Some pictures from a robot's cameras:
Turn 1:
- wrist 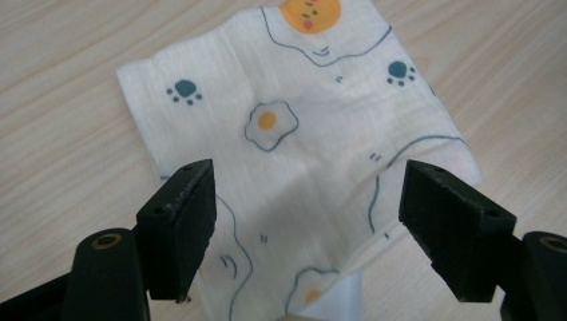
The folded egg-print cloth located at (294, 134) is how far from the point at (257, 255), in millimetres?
65 mm
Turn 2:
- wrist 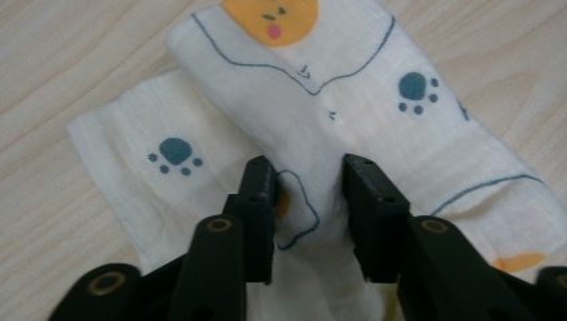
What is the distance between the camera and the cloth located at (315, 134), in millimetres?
92 mm
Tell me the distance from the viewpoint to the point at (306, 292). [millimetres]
89 mm
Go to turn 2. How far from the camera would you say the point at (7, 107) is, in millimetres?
125 mm
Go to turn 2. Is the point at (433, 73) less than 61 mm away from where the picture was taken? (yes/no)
No
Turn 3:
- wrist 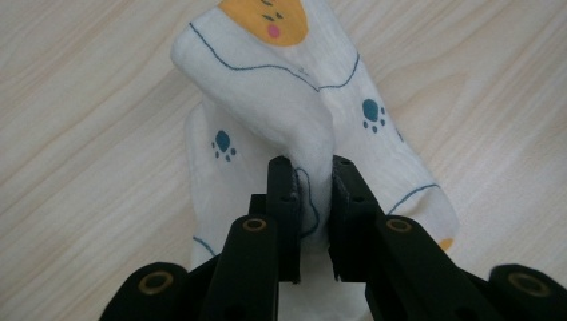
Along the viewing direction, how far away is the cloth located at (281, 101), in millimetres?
88 mm
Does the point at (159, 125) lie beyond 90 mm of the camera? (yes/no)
Yes
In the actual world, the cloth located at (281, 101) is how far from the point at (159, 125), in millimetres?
104 mm
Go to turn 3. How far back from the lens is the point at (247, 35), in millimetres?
90 mm
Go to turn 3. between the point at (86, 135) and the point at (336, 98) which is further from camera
The point at (86, 135)
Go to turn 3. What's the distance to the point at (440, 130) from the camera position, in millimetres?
159 mm
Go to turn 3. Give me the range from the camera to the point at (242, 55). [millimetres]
88 mm
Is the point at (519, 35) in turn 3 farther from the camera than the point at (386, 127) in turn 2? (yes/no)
Yes
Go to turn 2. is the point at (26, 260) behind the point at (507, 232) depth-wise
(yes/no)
Yes
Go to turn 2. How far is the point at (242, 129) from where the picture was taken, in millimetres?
94 mm
